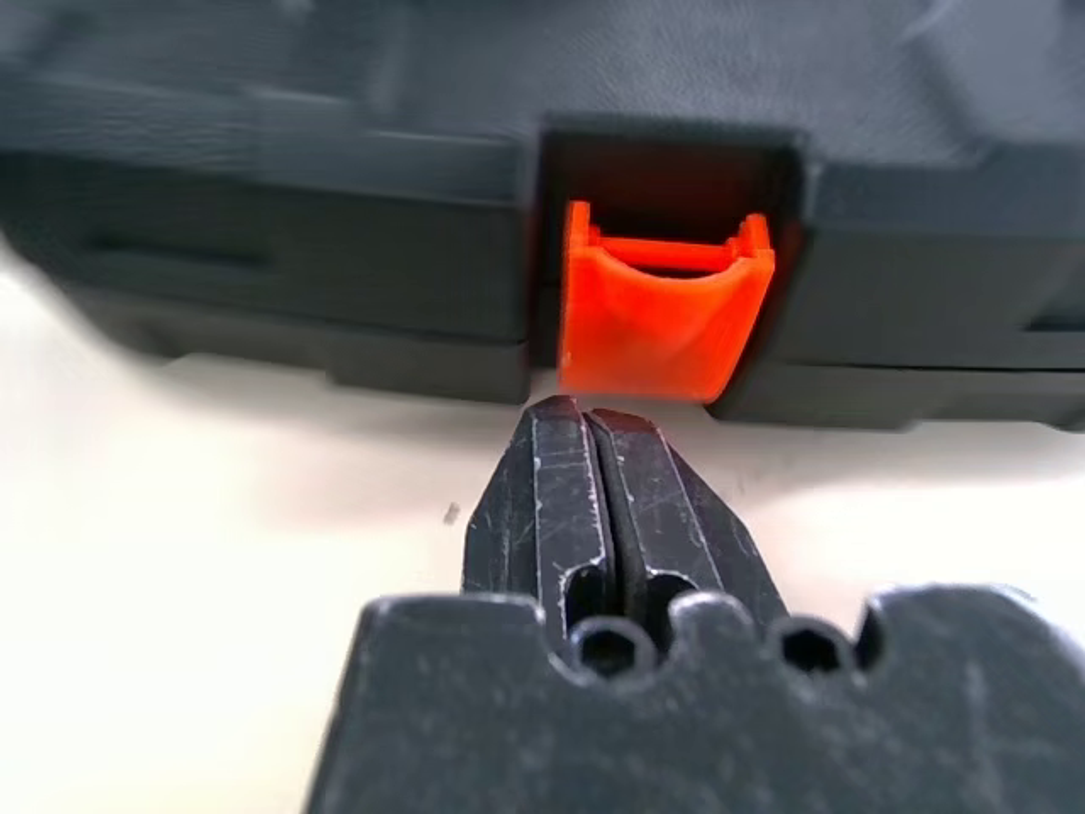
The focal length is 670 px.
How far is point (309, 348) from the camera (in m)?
0.117
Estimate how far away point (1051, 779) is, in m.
0.032
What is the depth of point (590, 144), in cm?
8.7
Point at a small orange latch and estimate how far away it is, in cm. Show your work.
Pixel: (665, 334)
Edges: (565, 296), (757, 309)
Size in the image = sqrt((757 - 565)**2 + (309 - 296)**2) = 192 px
Physical size ~ 2.6 cm
Distance = focal length * physical size / size in the image = 670 * 2.6 / 192 = 9.1 cm
